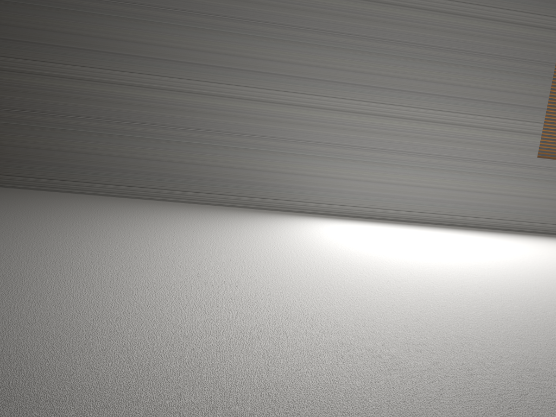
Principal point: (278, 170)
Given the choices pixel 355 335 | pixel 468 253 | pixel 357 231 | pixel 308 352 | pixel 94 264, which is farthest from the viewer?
pixel 357 231

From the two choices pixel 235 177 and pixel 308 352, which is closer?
pixel 308 352

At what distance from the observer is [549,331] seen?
2185 mm

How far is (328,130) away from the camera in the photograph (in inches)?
152

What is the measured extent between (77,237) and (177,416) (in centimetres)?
164

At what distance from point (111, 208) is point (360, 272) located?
1801 millimetres

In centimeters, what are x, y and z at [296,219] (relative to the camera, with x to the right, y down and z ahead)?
(14, 38, 371)

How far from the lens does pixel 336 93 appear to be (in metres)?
3.82

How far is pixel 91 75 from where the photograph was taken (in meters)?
3.56

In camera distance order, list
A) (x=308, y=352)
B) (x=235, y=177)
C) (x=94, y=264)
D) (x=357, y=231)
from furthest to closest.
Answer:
(x=235, y=177), (x=357, y=231), (x=94, y=264), (x=308, y=352)

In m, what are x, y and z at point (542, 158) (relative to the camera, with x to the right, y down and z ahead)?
(2.28, -0.10, 4.14)

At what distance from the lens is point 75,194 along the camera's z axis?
3657mm

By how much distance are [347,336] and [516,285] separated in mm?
1394

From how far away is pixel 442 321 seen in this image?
215cm

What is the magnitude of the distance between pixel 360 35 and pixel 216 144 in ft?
4.64

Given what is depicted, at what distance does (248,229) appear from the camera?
3.27 meters

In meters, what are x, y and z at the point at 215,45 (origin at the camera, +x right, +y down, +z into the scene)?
(-0.47, -0.95, 3.64)

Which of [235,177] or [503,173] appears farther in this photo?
[503,173]

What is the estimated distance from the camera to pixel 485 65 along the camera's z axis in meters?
3.94

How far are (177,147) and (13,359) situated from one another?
236 cm

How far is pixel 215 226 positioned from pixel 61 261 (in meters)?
1.12

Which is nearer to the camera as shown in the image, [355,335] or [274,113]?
[355,335]

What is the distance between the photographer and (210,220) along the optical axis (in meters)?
3.38
